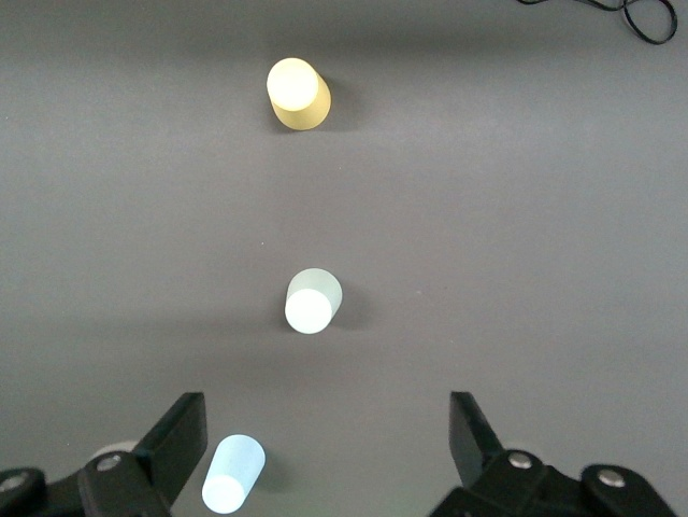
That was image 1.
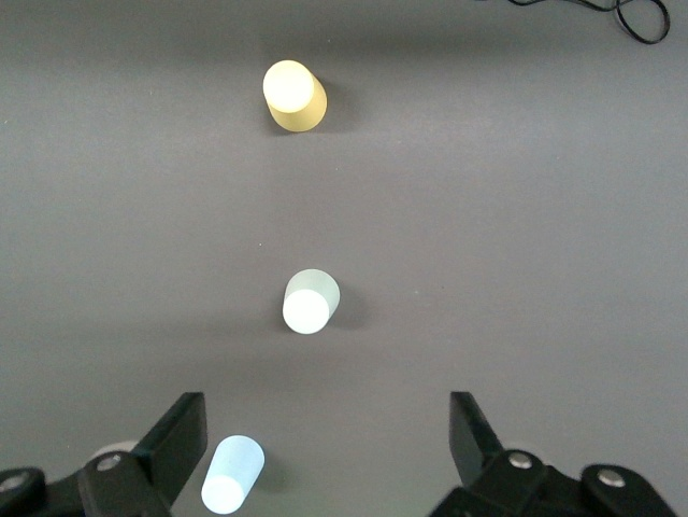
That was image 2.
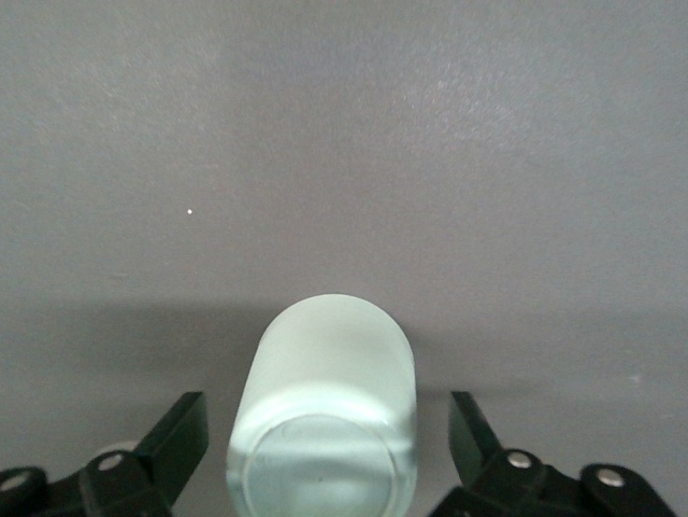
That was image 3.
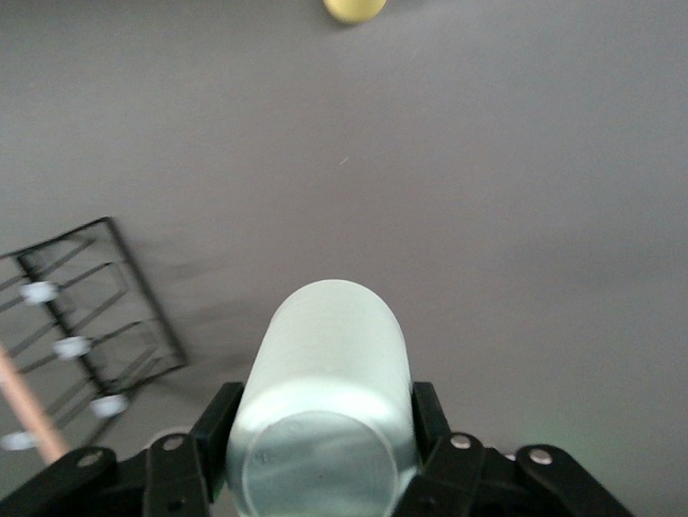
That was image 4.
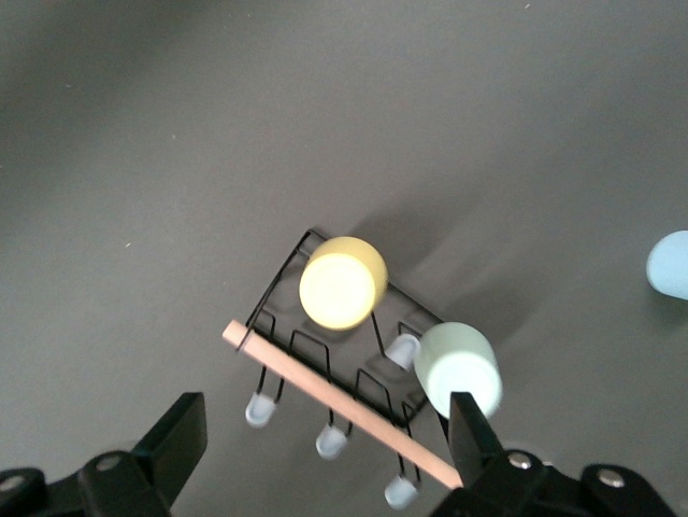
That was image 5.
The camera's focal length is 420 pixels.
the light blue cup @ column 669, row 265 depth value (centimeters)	44
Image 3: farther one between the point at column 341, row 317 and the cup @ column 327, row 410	point at column 341, row 317
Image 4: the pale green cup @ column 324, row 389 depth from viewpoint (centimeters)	12
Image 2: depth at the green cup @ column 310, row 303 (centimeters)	50
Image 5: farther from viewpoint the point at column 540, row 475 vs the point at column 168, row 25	point at column 168, row 25
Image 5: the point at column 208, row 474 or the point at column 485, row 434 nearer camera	point at column 485, row 434
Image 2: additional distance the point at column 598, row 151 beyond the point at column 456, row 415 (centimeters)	41
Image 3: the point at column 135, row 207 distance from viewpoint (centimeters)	19
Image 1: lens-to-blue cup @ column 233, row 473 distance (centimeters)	55
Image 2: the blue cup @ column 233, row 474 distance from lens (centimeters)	55
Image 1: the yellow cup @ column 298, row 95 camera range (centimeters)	44
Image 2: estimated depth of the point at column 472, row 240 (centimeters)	57
